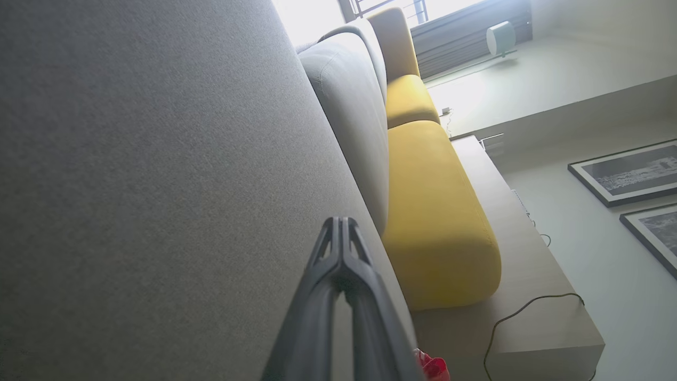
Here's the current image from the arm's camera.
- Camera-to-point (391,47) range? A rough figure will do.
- 2.6m
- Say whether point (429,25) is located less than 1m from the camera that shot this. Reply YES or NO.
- NO
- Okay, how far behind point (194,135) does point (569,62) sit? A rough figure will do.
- 2.1m
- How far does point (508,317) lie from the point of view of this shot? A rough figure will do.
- 0.8m
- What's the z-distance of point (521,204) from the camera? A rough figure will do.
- 1.2m
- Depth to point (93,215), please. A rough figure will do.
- 0.1m
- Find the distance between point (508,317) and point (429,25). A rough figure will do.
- 3.6m
